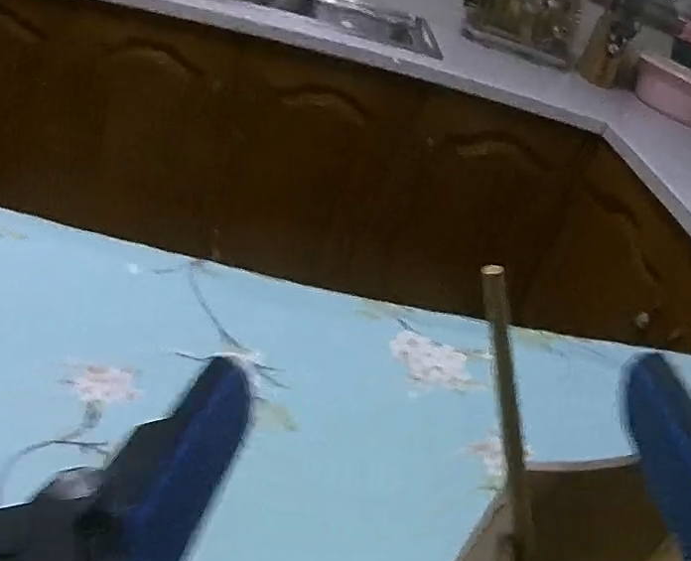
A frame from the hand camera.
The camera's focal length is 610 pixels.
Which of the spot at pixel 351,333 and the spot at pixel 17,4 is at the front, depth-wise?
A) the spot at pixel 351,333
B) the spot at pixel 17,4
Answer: A
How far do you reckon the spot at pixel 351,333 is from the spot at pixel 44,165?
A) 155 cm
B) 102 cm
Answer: B
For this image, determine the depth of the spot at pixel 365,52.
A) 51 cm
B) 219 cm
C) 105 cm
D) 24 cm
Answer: C
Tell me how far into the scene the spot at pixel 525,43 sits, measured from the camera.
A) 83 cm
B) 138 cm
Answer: B
